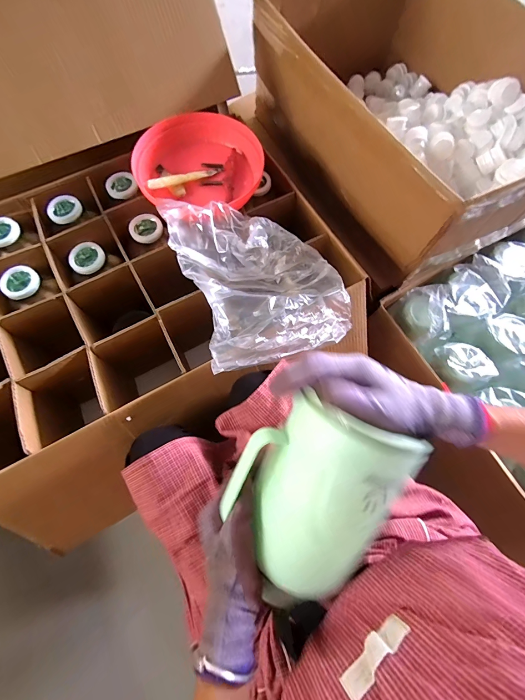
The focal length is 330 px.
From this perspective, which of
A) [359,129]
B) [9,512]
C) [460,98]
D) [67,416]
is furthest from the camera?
[460,98]

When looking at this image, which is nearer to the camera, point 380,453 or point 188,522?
point 380,453

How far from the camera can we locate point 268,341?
444mm

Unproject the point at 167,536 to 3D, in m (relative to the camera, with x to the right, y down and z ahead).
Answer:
(-0.112, 0.220, 0.387)

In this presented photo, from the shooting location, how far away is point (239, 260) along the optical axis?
515 millimetres

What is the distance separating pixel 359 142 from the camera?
530 mm

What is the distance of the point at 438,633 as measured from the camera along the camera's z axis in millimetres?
223

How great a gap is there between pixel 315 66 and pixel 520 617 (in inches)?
28.61

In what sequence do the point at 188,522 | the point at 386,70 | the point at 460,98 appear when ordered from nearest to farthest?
1. the point at 188,522
2. the point at 460,98
3. the point at 386,70

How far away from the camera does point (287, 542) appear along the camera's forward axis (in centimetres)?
29.4

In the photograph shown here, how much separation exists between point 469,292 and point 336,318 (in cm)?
37.3

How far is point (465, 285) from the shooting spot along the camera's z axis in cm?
68.7

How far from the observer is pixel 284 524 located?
11.70 inches

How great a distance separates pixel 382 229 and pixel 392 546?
0.500 metres

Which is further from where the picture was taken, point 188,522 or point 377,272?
point 377,272

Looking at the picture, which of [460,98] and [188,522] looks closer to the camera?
[188,522]

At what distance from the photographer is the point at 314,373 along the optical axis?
11.38 inches

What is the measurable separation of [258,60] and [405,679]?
37.37 inches

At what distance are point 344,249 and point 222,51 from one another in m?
0.429

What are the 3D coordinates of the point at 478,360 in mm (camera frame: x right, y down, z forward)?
(418, 21, 633)

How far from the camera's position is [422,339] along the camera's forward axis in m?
0.677

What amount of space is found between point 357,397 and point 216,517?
178 mm

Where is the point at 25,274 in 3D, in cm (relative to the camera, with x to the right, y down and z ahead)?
(-37.7, -11.9, 52.0)
